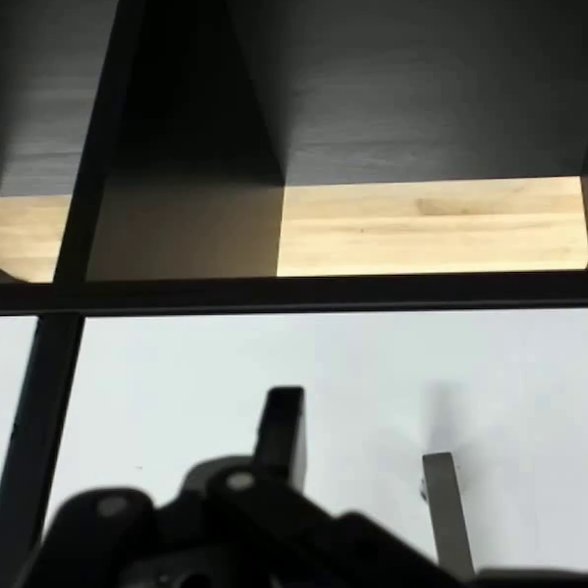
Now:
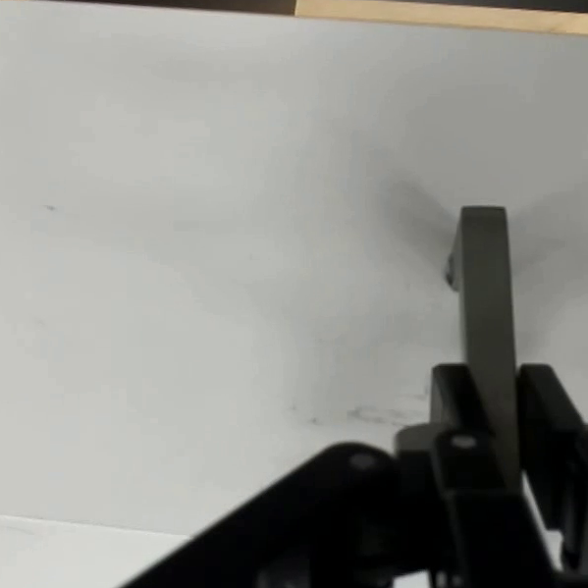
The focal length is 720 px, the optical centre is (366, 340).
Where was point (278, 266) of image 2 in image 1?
hidden
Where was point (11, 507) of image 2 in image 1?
out of view
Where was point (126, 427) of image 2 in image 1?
out of view
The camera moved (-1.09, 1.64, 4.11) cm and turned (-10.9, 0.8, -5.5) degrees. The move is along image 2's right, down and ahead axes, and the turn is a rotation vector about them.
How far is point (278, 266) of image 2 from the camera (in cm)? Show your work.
Same point in image 1: hidden, so can't triangulate
Depth by eye ≈ 21.2 cm
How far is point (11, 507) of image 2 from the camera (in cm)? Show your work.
Same point in image 1: out of view, so can't triangulate
Depth by eye ≈ 19.4 cm
